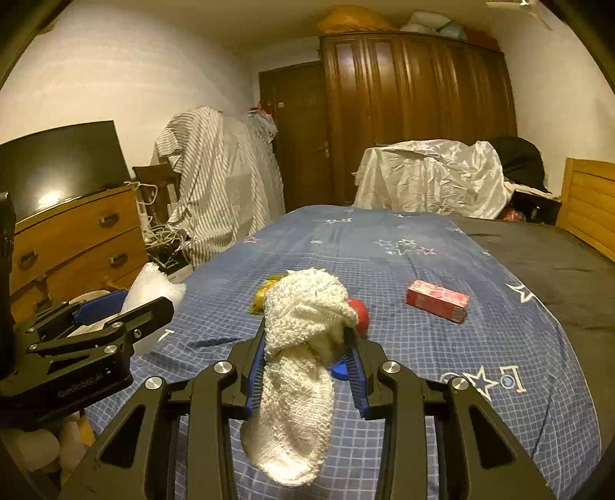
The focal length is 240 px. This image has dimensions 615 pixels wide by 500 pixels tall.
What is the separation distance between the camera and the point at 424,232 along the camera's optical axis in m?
0.848

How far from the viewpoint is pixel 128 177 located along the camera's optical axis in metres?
0.949

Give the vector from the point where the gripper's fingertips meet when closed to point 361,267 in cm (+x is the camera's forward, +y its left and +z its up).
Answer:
(45.0, -13.6, 2.6)

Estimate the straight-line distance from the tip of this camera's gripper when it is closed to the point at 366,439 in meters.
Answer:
0.159

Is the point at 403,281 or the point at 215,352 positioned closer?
the point at 215,352

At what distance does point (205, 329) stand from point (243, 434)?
0.320 meters

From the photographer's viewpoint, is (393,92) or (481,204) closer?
(481,204)

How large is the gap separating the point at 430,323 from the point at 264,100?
291.9 cm

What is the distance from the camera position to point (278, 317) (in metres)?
0.100

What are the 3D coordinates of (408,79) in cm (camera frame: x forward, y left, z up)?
(145.0, -89.0, 160.4)

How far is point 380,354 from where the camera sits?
0.285ft

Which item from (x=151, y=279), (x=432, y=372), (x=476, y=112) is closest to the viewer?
(x=151, y=279)

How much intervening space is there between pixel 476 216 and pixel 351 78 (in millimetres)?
1560

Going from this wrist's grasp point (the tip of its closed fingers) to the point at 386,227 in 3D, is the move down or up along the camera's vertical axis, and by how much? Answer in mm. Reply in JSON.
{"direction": "up", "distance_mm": 182}

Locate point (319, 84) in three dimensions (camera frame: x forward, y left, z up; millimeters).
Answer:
(2057, -146, 1963)

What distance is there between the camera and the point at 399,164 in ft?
4.463

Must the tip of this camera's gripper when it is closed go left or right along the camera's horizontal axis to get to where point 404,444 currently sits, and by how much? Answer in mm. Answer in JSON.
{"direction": "right", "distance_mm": 24}

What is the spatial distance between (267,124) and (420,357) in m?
2.561

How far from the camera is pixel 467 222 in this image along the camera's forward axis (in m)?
0.998

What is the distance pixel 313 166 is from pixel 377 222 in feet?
5.725

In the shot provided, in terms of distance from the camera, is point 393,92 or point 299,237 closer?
point 299,237

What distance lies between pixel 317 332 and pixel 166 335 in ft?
1.162

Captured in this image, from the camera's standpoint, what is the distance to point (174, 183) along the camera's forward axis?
1.373 m

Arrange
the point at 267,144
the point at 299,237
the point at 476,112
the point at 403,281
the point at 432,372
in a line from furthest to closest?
the point at 267,144 > the point at 476,112 > the point at 299,237 > the point at 403,281 > the point at 432,372

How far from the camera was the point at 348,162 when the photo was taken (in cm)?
190.1

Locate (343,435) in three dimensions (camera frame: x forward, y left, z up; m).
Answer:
(0.189, -0.036, -0.173)

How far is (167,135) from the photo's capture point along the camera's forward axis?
125.5 centimetres
